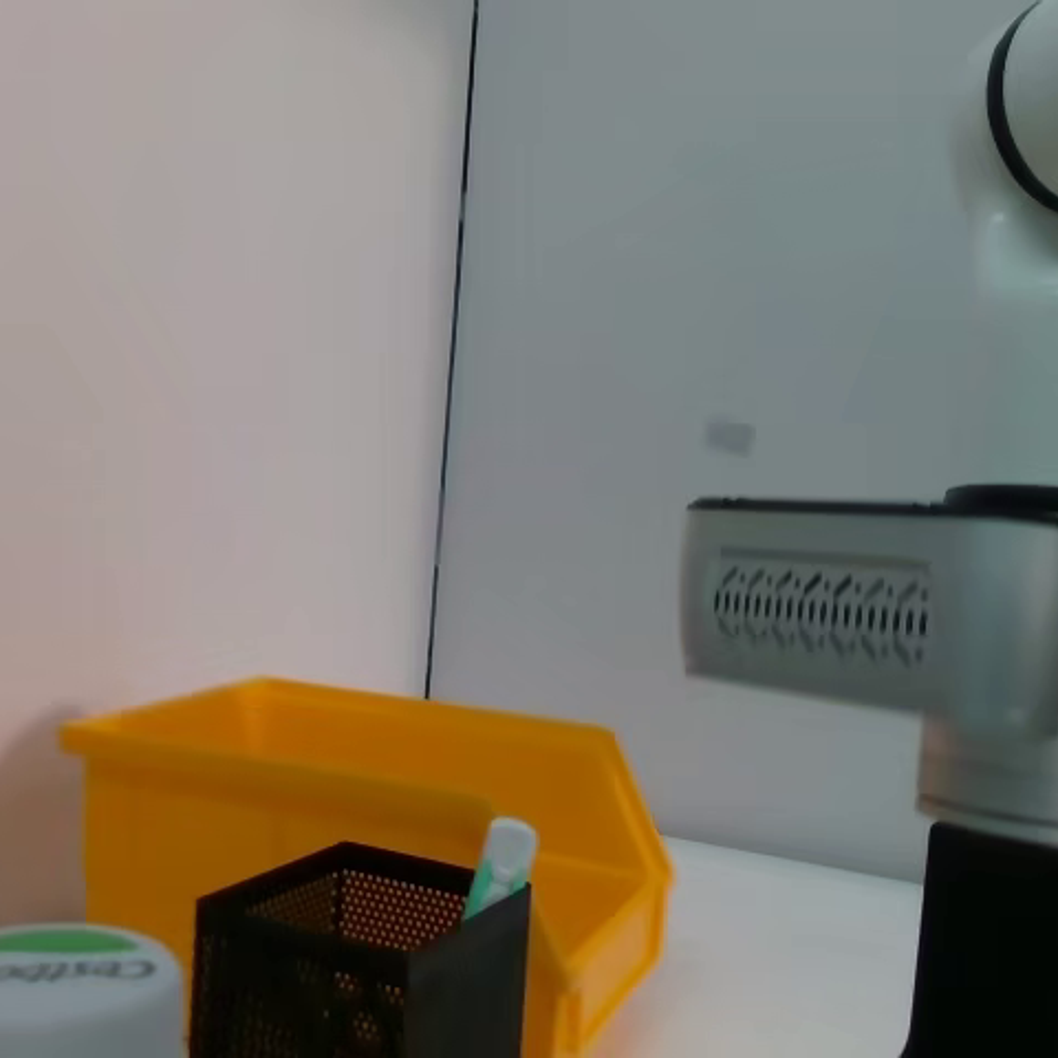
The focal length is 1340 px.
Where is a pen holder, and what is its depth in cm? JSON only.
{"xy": [342, 953], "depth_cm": 35.7}
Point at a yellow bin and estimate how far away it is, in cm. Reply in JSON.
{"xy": [225, 783], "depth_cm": 50.4}
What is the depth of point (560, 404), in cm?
89.3
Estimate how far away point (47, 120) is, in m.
0.58
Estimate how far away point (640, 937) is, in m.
0.56
